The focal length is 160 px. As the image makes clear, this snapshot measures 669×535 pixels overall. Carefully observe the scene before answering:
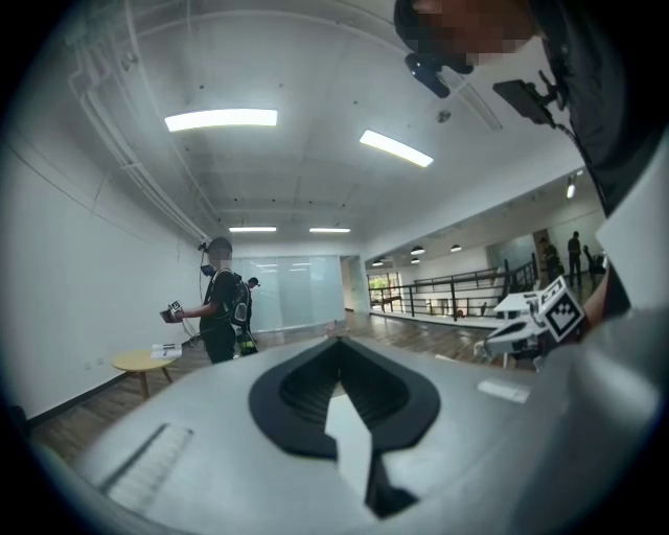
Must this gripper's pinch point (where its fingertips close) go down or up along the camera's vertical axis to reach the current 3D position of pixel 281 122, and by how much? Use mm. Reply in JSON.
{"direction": "up", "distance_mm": 2113}

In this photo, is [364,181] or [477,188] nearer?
[477,188]

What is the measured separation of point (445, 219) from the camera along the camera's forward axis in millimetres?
2735

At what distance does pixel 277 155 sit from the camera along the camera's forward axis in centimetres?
238.5

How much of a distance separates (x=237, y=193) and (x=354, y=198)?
2934mm

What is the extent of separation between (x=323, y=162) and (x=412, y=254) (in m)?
3.728

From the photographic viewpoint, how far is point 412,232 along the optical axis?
11.799 feet

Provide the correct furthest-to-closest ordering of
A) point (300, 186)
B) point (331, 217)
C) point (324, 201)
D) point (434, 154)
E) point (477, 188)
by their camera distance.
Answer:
point (331, 217) → point (324, 201) → point (300, 186) → point (434, 154) → point (477, 188)

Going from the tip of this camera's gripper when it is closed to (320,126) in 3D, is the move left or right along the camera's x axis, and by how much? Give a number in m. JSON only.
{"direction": "left", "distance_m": 0.244}

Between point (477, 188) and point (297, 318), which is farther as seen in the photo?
point (297, 318)

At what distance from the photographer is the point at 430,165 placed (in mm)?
2819

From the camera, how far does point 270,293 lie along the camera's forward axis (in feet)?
14.138

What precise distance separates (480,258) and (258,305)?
20.669 ft

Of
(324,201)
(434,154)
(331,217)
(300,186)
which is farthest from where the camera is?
(331,217)

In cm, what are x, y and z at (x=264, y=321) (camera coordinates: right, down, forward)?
(-198.7, 158.5, 410.9)

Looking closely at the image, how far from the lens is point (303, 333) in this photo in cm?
372.8

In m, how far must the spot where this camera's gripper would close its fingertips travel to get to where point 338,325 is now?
4.449

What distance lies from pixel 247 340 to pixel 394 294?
4383 mm

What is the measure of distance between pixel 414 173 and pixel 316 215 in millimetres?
2937

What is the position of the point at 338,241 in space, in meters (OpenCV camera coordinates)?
(0.076, -0.781, 5.324)

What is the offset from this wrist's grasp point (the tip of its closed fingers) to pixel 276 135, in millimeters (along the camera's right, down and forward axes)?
(-928, -2068, 1871)

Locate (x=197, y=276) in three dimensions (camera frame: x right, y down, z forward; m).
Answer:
(-3.495, 0.289, 3.262)

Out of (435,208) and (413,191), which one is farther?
(413,191)

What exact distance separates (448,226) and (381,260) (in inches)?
103.19

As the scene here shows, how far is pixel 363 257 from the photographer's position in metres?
5.534

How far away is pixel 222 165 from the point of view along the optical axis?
2.267m

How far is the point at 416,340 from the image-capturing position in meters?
2.438
